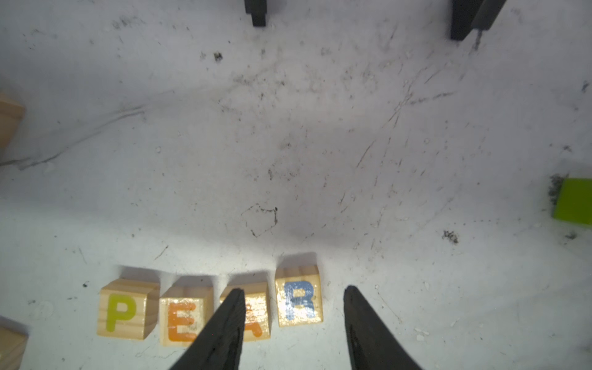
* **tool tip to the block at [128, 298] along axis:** 2.3 cm
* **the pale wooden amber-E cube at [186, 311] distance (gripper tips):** 8.3 cm
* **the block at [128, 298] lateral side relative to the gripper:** left
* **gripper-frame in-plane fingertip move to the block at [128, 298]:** 10.5 cm left, then 3.3 cm down
